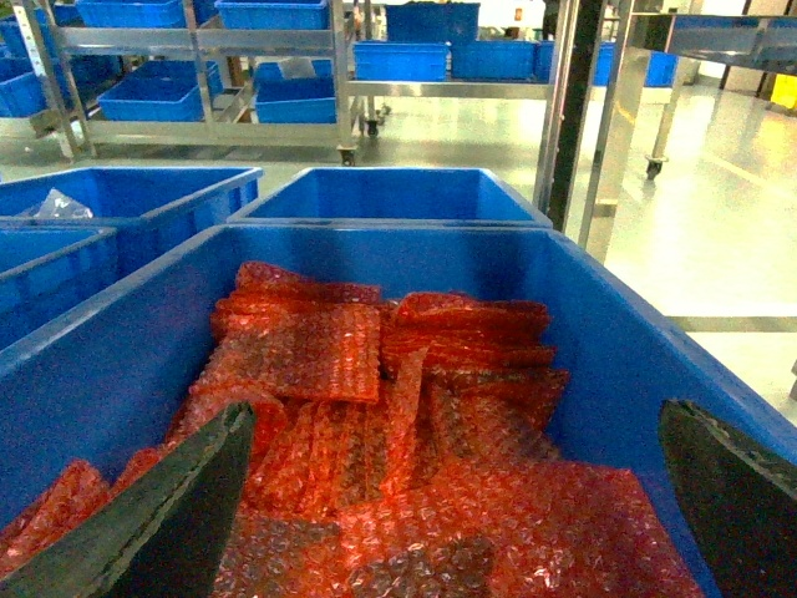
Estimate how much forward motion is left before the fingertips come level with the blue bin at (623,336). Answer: 191 millimeters
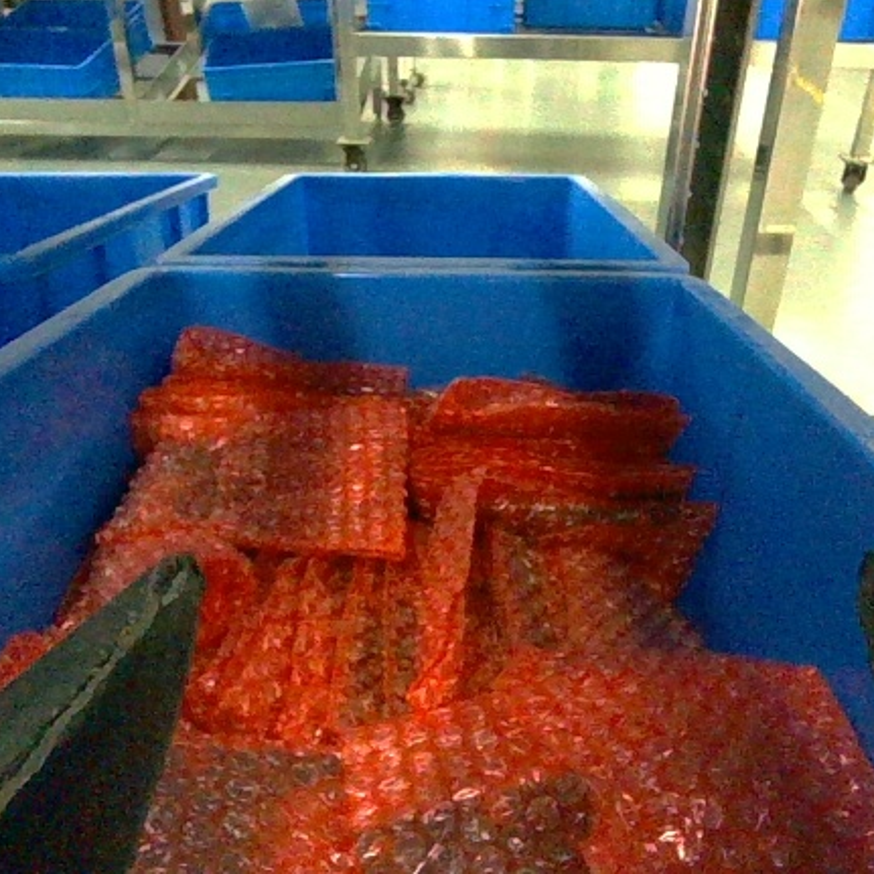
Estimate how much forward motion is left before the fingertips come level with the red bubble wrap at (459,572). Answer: 173 millimeters
